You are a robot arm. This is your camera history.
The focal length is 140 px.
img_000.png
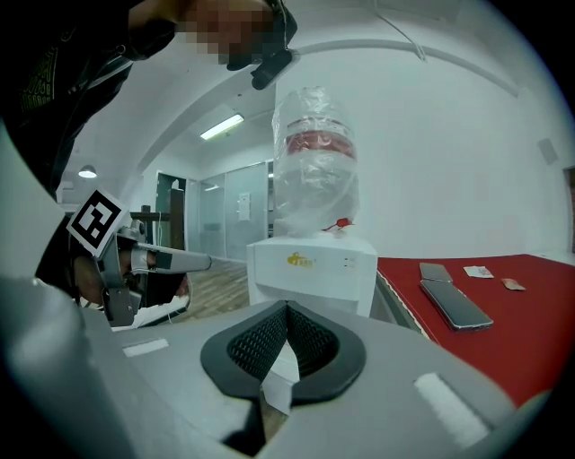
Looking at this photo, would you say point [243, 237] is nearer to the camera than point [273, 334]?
No.
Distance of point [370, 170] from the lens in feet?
1.5
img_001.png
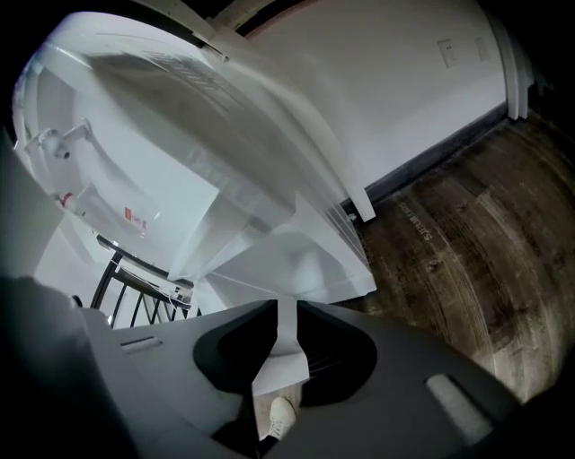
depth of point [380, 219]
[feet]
1.5
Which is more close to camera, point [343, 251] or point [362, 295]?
point [343, 251]
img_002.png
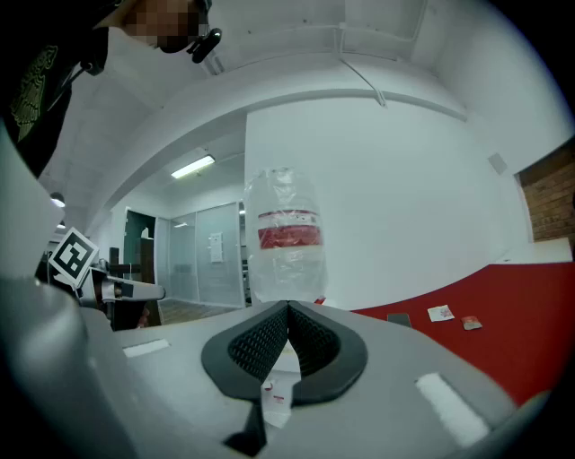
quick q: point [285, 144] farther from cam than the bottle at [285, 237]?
Yes.
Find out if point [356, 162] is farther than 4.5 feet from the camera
No.
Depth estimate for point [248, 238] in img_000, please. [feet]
9.8
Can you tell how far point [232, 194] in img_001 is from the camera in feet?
0.3
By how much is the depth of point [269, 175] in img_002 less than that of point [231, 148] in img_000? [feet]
8.6
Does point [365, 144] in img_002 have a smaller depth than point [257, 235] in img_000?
Yes.
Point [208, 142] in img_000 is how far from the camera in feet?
9.7
